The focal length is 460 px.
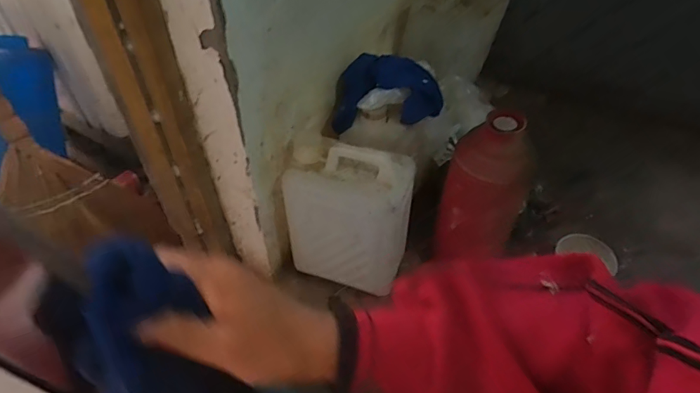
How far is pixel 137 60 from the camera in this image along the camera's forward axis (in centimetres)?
65.6

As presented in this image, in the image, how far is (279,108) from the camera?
2.647ft

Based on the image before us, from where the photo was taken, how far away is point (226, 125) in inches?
28.75

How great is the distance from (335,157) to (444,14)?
53.8cm

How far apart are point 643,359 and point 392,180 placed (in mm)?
573

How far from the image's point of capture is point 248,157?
0.761 meters

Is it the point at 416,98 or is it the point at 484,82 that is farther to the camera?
the point at 484,82

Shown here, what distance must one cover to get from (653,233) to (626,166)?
18.5cm

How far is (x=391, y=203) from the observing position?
2.614 feet

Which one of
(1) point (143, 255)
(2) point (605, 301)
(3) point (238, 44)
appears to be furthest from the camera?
(3) point (238, 44)

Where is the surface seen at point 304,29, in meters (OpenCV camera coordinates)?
(-0.078, -0.289, 0.801)

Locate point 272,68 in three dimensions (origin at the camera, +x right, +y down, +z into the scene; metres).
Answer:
(-0.126, -0.208, 0.750)

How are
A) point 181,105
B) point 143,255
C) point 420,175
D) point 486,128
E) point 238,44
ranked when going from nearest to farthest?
point 143,255
point 238,44
point 181,105
point 486,128
point 420,175

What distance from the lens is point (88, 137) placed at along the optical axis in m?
1.247

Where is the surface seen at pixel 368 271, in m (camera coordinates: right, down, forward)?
(0.037, 0.154, 0.952)

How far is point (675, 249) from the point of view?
3.780 feet

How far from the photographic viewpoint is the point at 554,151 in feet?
4.785

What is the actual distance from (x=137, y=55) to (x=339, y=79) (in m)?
0.446

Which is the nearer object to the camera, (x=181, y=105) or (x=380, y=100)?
(x=181, y=105)

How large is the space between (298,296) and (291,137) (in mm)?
361

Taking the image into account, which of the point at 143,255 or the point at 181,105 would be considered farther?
the point at 181,105

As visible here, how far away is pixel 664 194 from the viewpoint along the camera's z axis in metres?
1.113

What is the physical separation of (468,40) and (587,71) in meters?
0.358
